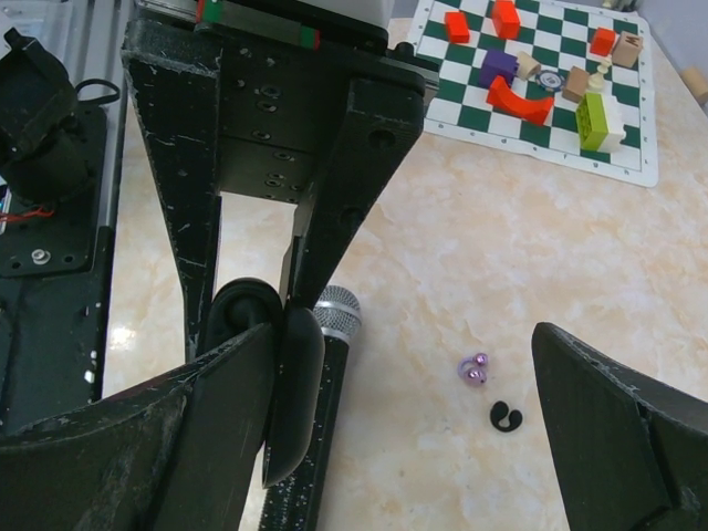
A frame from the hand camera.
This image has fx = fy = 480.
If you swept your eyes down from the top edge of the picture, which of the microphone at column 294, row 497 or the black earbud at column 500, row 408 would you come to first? the black earbud
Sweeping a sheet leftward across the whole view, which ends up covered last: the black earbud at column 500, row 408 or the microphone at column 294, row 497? the microphone
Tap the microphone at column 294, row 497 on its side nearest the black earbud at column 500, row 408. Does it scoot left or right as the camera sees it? left
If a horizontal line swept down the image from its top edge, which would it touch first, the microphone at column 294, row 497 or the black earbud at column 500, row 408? the black earbud
